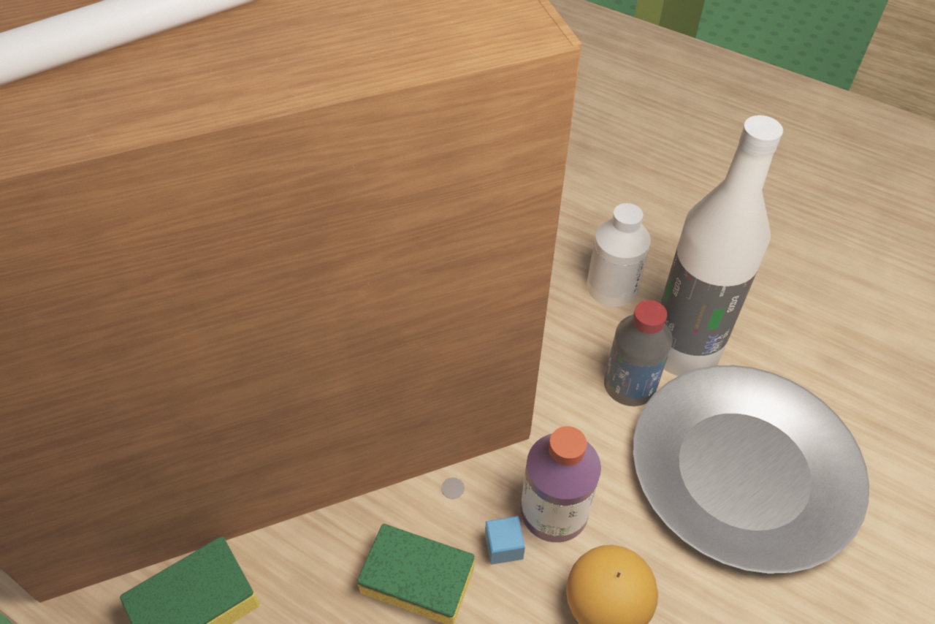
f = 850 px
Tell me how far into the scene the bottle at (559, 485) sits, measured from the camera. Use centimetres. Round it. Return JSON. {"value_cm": 71}
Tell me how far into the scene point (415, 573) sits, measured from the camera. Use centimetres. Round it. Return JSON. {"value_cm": 73}
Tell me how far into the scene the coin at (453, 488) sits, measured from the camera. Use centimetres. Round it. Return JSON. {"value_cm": 81}
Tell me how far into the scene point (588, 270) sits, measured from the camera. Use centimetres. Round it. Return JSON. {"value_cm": 98}
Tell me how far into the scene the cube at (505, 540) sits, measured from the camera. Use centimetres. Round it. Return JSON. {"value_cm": 75}
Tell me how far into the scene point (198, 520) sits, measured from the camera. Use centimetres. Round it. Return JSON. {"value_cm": 74}
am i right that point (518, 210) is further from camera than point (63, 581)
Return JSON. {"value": false}
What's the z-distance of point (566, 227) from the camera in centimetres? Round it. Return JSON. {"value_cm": 103}
